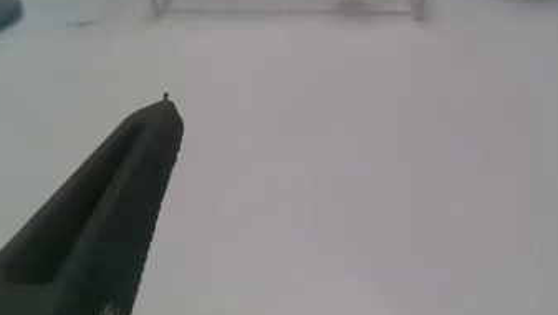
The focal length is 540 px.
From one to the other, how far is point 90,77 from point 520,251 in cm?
33.1

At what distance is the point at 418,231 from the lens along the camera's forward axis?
0.298 metres

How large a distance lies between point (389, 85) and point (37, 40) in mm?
297

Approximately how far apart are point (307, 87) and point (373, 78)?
0.051m

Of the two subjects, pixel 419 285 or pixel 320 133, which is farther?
pixel 320 133

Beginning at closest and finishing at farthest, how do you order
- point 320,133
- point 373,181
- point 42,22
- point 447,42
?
point 373,181 → point 320,133 → point 447,42 → point 42,22

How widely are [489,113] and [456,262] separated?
0.432 ft

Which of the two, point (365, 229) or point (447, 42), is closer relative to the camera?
point (365, 229)

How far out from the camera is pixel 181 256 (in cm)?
30.1

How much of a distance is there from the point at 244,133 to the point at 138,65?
0.123m

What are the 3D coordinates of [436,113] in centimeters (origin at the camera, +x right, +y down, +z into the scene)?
(11.1, -3.1, 36.9)

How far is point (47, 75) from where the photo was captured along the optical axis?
434 millimetres

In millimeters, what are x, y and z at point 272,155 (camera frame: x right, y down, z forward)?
(-3, -2, 351)

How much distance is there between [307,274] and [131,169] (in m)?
0.198

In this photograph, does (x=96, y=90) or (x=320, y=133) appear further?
(x=96, y=90)

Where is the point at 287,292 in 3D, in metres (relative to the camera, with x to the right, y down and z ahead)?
(0.005, 0.070, 0.280)

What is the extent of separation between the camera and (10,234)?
1.056 ft

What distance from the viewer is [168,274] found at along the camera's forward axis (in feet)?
0.965

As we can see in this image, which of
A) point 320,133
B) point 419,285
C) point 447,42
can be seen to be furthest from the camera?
point 447,42

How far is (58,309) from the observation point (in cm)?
7.7

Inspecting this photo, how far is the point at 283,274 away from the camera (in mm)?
287

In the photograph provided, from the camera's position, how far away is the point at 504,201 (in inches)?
12.13

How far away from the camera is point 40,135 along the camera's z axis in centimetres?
38.2
